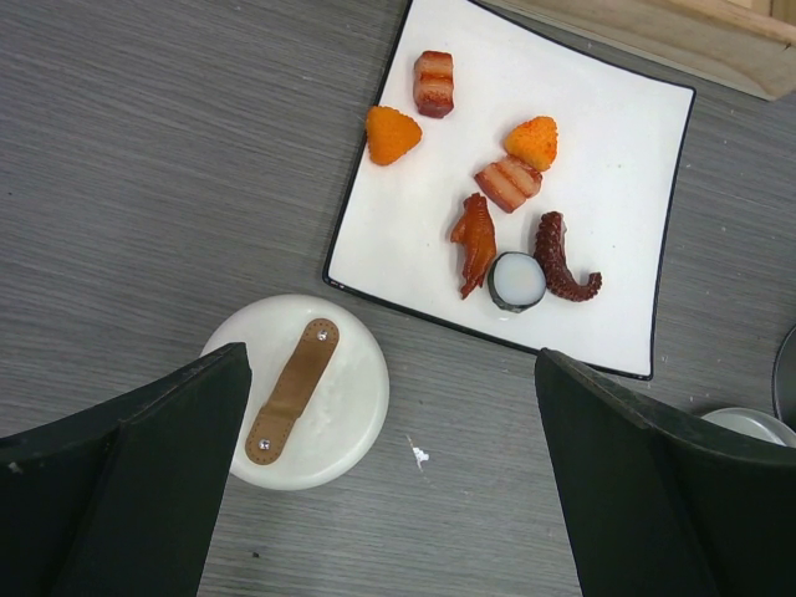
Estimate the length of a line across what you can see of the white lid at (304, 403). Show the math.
Real size: about 10.4 cm
Opposite edges: (279, 296), (324, 483)
Size in pixels = sqrt((324 - 279)^2 + (483 - 296)^2) = 192 px
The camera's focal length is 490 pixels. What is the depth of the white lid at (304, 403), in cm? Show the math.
Distance from the camera = focal length * real size / size in pixels = 490 * 10.4 / 192 = 26.5 cm
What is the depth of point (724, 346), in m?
0.348
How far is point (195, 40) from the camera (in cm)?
29.9
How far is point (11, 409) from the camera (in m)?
0.253
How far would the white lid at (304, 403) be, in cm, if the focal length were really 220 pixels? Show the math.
Distance from the camera = focal length * real size / size in pixels = 220 * 10.4 / 192 = 11.9 cm
